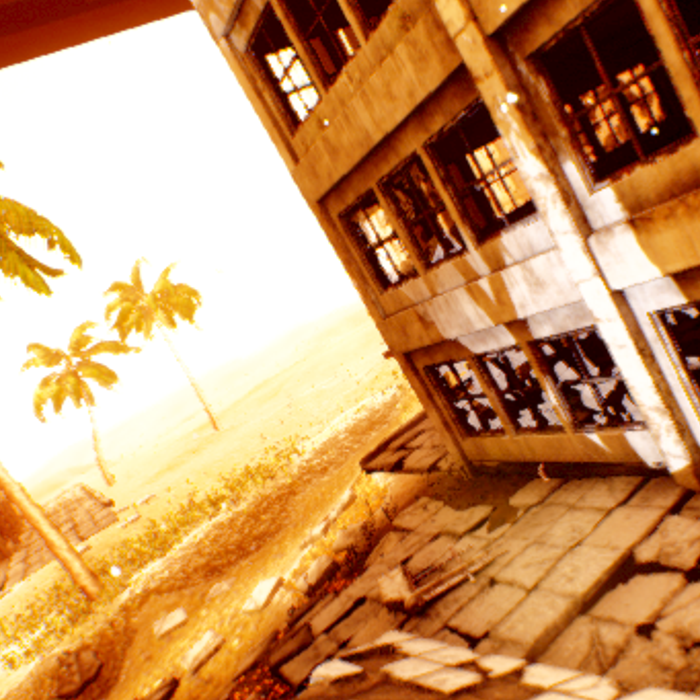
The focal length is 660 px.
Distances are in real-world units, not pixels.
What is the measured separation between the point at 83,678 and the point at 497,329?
42.4 ft

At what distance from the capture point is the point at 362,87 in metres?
9.27

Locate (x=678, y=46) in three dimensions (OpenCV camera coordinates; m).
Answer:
(2.85, -2.60, 5.71)

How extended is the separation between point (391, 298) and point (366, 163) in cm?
239

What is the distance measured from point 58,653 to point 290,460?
859cm

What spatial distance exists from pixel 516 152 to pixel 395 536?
7241mm

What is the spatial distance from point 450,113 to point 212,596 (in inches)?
537

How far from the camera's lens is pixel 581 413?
11.0m

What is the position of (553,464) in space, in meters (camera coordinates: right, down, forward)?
(3.22, 1.83, 10.04)

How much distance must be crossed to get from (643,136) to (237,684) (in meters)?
14.6

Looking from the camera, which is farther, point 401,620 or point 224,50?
point 224,50

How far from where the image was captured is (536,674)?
5.40 m

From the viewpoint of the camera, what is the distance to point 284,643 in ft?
33.1

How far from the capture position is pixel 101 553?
976 inches

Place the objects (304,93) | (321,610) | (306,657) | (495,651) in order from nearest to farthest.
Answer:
(495,651) < (306,657) < (321,610) < (304,93)

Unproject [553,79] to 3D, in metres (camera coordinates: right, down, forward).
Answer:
(4.36, -5.69, 14.15)

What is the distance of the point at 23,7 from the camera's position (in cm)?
2279

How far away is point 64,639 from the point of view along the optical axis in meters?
17.1

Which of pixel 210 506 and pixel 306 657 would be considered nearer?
pixel 306 657

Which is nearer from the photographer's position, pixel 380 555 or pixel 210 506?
pixel 380 555

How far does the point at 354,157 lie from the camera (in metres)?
10.0

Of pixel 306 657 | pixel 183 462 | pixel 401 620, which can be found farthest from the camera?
pixel 183 462

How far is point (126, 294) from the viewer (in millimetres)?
44409
